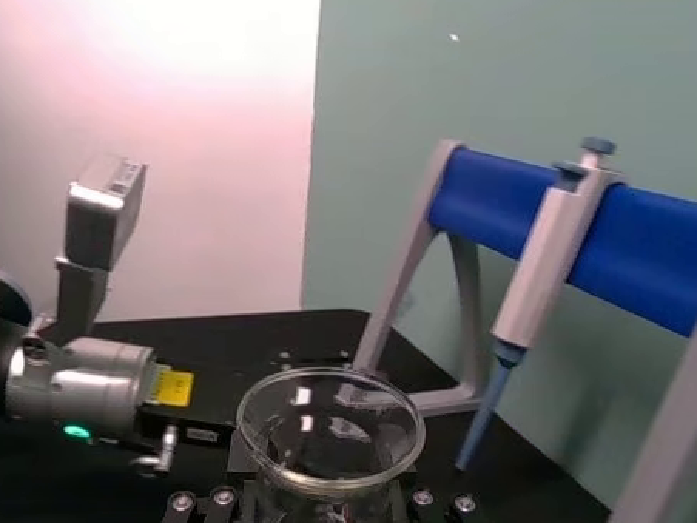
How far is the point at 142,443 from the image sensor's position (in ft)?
1.153

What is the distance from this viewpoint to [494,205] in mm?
475

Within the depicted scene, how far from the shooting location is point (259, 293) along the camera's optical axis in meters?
1.140

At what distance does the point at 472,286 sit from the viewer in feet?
1.958

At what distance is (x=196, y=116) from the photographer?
989mm

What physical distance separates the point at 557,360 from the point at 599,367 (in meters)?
0.047

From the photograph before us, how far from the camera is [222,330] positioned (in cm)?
75.6

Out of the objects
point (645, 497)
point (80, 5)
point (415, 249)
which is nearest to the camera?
point (645, 497)

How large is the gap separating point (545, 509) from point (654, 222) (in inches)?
10.40

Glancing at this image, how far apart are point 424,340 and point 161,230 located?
518mm

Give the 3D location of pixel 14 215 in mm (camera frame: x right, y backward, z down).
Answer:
(-543, -939, -76)

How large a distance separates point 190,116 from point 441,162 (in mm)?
585

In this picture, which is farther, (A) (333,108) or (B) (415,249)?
(A) (333,108)

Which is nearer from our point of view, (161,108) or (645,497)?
(645,497)

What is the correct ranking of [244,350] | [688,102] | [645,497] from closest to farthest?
[645,497] → [688,102] → [244,350]

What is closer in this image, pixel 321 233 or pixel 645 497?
pixel 645 497

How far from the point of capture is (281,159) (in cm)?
106.7

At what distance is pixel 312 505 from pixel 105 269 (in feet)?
0.584

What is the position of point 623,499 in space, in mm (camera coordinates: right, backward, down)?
(145, -334, 126)

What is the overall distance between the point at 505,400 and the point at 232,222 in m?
0.612

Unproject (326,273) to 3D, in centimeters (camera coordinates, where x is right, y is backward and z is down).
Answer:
(-4.0, -105.1, 2.1)

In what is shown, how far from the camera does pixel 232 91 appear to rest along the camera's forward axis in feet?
3.268

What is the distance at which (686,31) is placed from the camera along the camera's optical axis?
0.441 meters
